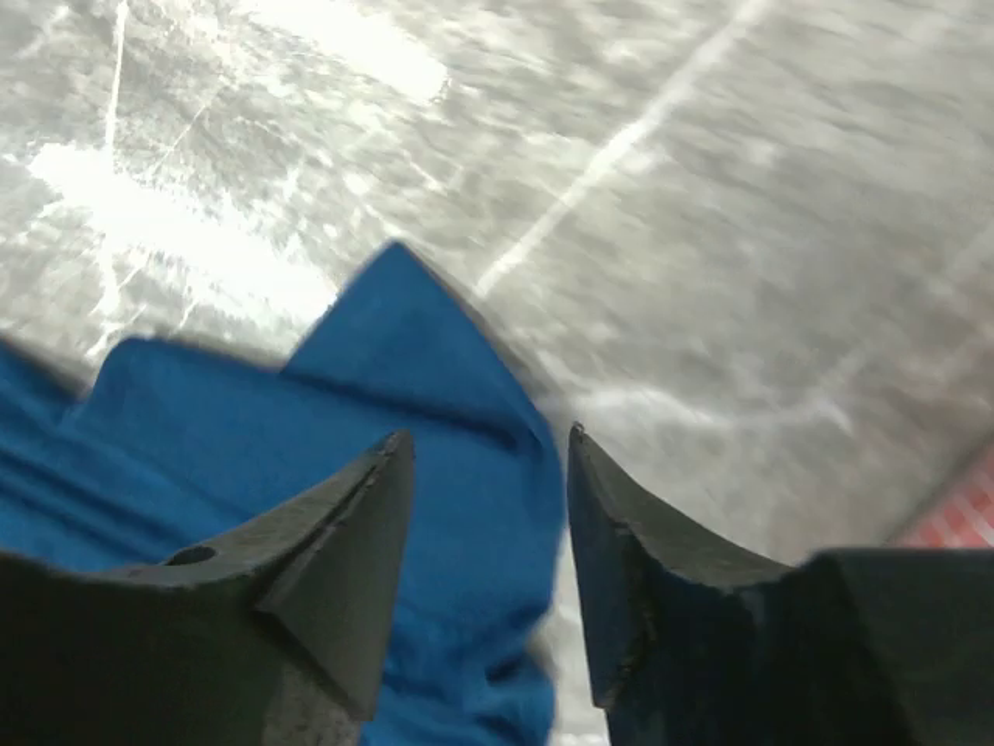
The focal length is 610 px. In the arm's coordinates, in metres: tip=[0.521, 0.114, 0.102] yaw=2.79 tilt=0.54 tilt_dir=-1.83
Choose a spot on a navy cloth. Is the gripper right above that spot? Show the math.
Navy cloth: pixel (188, 442)
Going straight down, the gripper lands at: (511, 346)
Gap right in the image ≈ -0.130 m
Gap up in the image ≈ -0.041 m
Image right, in the arm's axes = (cos(yaw), sin(yaw)) = (cos(2.79), sin(2.79)) = (-0.939, 0.344)
Image up, in the arm's axes = (-sin(yaw), cos(yaw)) = (-0.344, -0.939)
Move = gap right · image right + gap up · image up = -0.130 · (-0.939, 0.344) + (-0.041) · (-0.344, -0.939) = (0.136, -0.006) m
New position = tip + move = (0.521, 0.114) + (0.136, -0.006) = (0.657, 0.108) m
Distance to move = √(0.136² + (-0.006)²) = 0.136 m
Lined up (within 0.02 m)? 0.136 ≥ 0.02, so no
